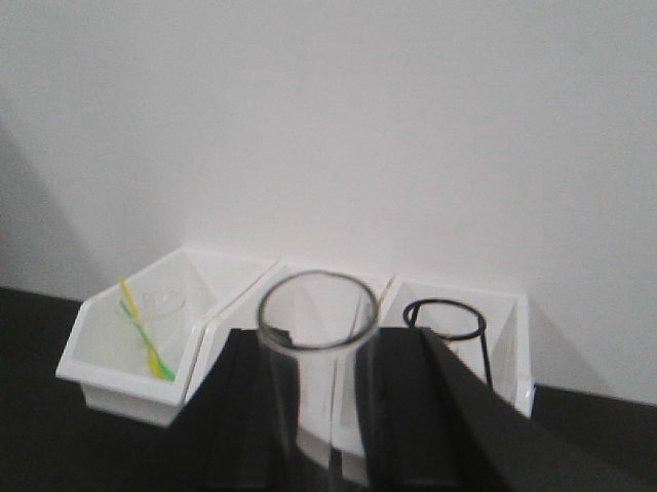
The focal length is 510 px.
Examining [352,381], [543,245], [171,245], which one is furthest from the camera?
[171,245]

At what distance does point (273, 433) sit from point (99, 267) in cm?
79.6

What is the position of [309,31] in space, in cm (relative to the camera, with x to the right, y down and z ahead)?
(-2.2, -22.9, 59.0)

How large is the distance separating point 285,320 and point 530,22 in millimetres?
510

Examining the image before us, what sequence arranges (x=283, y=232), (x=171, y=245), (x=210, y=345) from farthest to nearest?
(x=171, y=245)
(x=283, y=232)
(x=210, y=345)

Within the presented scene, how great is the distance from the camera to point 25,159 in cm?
78.7

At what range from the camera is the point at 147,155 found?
2.337ft

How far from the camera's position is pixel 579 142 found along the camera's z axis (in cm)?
53.4

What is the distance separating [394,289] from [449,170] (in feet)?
0.50

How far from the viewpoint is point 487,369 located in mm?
530

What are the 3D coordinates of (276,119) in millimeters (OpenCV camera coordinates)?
(-64, -138, 635)

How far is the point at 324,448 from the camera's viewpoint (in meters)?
0.09

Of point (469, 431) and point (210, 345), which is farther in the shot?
point (210, 345)

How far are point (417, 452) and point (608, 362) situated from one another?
1.993 ft

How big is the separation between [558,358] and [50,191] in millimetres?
751

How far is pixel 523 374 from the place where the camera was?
448 millimetres

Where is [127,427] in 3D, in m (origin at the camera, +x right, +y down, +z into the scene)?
(-0.212, 0.211, 0.544)

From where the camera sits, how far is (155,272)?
2.190 feet

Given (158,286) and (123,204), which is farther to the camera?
(123,204)

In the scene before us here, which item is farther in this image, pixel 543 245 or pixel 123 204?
pixel 123 204

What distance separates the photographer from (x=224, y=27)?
0.62 m

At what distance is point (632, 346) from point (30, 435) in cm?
65.7

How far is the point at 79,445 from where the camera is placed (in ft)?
1.70
